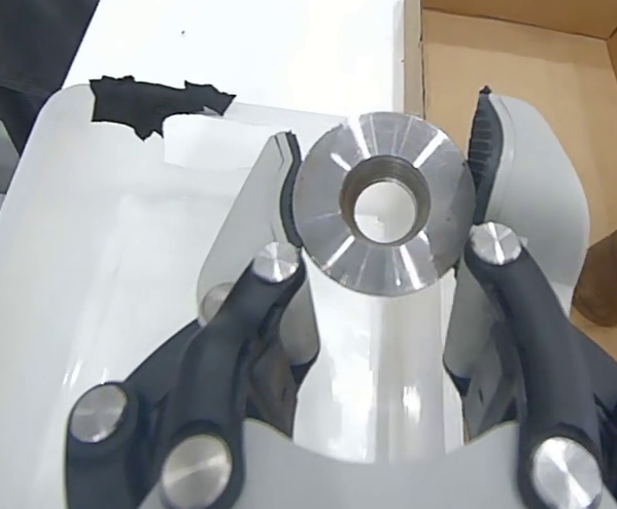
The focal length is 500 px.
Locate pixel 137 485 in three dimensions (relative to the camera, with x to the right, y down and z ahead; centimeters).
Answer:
(-2.2, 3.0, 7.8)

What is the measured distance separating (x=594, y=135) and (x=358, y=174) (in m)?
0.345

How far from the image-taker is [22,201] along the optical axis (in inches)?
9.19

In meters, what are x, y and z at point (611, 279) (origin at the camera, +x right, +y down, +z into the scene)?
(0.180, 0.020, 0.280)

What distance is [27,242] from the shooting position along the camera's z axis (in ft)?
0.828

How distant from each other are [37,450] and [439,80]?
341 mm

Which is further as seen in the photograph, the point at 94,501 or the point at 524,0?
the point at 524,0

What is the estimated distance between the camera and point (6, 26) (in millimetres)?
457

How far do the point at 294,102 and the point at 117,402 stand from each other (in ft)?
1.029

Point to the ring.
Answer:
(383, 215)

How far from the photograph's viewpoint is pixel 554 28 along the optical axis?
39.9 centimetres

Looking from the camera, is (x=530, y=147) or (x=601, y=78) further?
(x=601, y=78)

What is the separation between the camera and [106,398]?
84 millimetres

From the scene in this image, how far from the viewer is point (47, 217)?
0.905 ft

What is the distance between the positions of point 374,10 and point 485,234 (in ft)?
1.230

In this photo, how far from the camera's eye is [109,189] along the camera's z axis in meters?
0.329

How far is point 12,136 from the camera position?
0.648 m

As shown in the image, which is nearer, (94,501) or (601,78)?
(94,501)
